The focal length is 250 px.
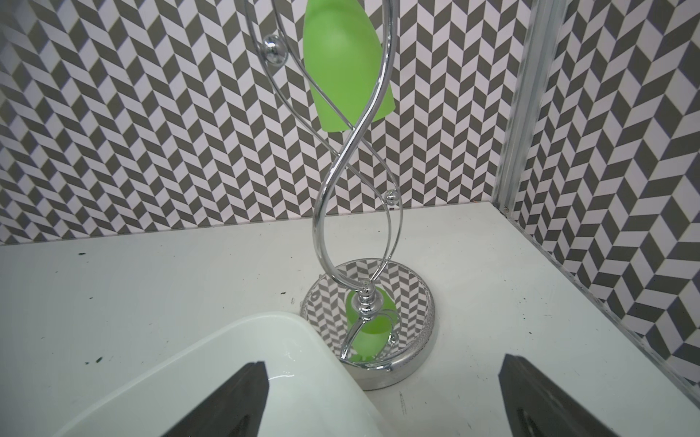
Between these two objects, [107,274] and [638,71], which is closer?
[638,71]

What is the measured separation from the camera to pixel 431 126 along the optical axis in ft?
1.410

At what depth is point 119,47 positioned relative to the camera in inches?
13.55

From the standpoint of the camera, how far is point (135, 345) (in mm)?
254

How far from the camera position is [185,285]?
0.322 metres

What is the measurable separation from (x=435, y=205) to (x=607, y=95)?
0.271 m

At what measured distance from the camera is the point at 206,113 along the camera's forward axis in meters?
0.397

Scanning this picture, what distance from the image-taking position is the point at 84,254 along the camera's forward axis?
38.8 cm

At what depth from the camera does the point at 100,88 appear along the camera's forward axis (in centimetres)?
36.6

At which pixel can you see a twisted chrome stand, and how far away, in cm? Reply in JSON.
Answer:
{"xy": [365, 303], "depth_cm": 24.3}

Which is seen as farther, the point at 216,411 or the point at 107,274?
the point at 107,274

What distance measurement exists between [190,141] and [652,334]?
0.669m

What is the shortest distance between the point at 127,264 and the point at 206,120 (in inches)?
9.35

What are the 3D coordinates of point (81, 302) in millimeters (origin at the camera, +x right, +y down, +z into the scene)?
(-356, 88, 306)

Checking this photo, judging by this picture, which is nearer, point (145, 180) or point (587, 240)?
point (587, 240)

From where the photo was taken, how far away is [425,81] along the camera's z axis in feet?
1.299

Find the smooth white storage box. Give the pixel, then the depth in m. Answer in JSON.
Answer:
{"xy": [243, 341], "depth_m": 0.188}

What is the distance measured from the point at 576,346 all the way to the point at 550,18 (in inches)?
16.09

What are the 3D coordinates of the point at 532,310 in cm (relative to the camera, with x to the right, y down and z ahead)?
(18.2, 8.4, 26.5)
